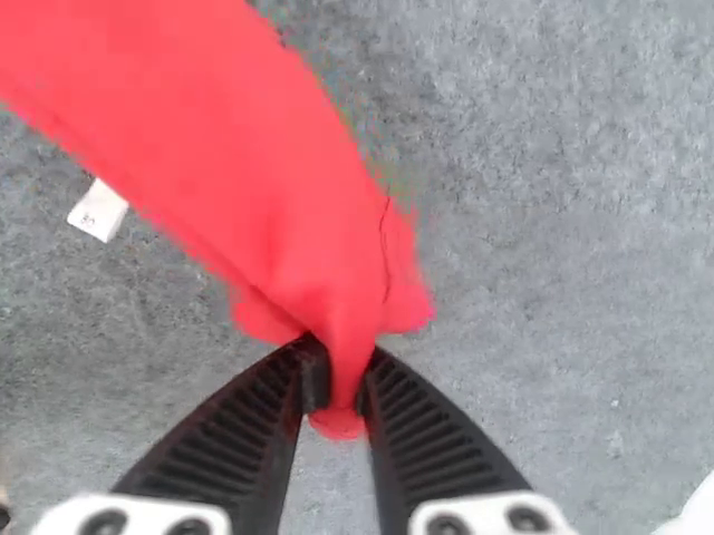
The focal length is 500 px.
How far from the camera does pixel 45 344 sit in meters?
0.246

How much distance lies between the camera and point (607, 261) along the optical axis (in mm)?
327

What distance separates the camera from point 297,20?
23.4 cm

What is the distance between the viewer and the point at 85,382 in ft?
0.843

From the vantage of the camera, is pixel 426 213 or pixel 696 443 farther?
pixel 696 443

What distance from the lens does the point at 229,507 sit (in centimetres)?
7.8

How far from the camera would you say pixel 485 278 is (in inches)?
12.04

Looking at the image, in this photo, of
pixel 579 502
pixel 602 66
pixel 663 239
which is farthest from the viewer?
pixel 579 502

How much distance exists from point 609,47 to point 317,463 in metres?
0.298

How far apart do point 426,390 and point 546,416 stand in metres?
0.277

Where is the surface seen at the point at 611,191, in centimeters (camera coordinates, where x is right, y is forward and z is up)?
(15.1, 31.2, 4.8)

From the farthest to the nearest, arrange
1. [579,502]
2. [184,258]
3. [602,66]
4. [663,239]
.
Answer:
[579,502] > [663,239] > [602,66] > [184,258]

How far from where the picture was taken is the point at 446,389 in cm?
32.4

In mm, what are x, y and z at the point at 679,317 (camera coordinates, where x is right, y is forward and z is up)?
(223, 361, -35)

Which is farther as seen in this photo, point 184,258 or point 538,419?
point 538,419

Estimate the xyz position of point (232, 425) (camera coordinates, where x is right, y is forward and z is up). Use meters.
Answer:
(-0.026, 0.096, -0.030)

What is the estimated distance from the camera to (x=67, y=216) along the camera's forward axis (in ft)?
0.759

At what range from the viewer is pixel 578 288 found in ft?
1.073

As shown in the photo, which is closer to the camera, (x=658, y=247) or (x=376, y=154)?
(x=376, y=154)

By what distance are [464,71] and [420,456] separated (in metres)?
0.224

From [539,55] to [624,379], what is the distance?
23.5 centimetres

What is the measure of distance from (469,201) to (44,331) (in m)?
0.229

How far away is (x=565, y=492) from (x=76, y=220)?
1.229 ft
